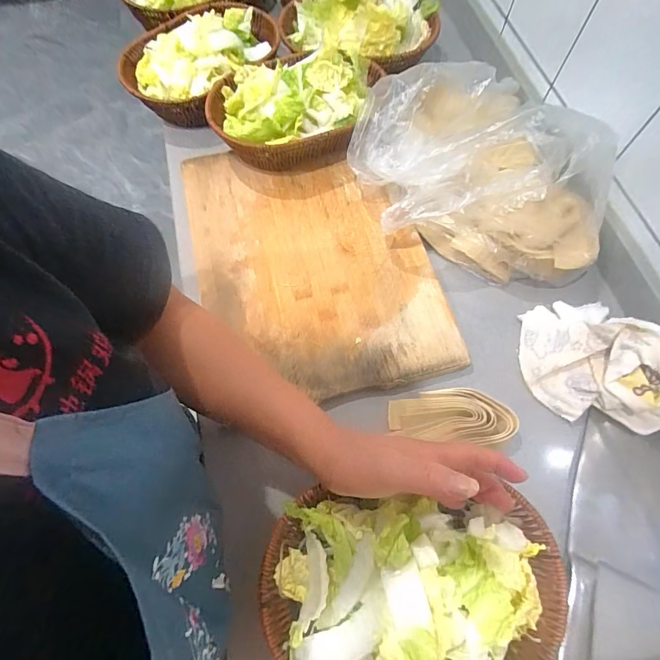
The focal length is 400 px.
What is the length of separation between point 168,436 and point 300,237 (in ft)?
1.10

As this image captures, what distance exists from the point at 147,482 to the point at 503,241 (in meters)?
0.43

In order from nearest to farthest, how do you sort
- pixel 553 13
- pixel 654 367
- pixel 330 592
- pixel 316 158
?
pixel 330 592
pixel 654 367
pixel 316 158
pixel 553 13

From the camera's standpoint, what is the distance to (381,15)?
609mm

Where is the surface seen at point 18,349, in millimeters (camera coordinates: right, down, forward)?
(-131, 8, 168)

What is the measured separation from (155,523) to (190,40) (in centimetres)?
65.3

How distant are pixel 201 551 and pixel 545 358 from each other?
1.268 ft

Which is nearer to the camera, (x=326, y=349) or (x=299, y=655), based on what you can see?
(x=299, y=655)

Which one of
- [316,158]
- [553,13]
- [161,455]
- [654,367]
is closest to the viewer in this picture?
[161,455]

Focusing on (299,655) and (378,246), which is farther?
(378,246)

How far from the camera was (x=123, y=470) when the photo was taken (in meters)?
0.21

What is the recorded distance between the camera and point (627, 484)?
40.7 cm

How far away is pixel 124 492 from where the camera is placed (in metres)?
0.21

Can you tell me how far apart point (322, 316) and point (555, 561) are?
31.6cm

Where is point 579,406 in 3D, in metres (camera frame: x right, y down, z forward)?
(0.262, 0.081, 0.421)

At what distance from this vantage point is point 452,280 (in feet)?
1.67

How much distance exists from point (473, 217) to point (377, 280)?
0.432 feet

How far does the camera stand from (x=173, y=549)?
0.25 meters

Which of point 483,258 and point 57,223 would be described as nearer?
point 57,223

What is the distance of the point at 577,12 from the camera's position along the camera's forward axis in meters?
0.71

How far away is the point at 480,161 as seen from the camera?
0.44m

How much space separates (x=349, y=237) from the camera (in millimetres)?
511

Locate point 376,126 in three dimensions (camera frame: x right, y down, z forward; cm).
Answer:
(5.7, -24.9, 49.0)
